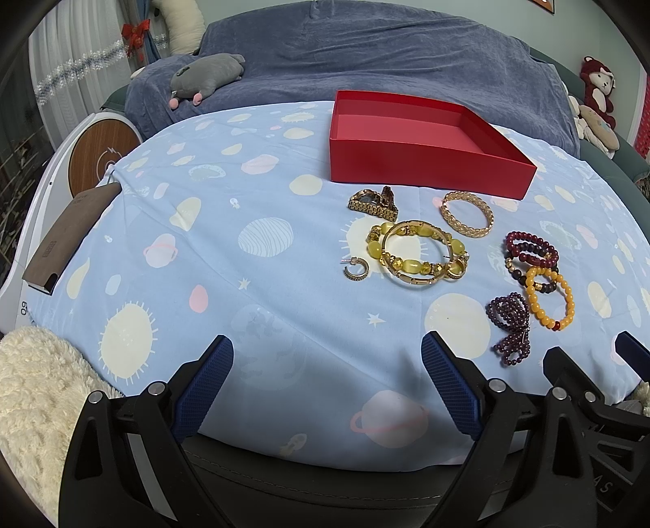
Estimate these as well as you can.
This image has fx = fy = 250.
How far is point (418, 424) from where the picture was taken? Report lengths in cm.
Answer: 11 cm
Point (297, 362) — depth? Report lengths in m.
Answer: 0.13 m
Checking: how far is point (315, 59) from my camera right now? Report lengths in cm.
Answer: 96 cm
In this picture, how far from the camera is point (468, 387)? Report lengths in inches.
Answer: 3 in
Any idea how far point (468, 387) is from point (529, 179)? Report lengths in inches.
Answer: 11 in
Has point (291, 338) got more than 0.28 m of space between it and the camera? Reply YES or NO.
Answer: NO
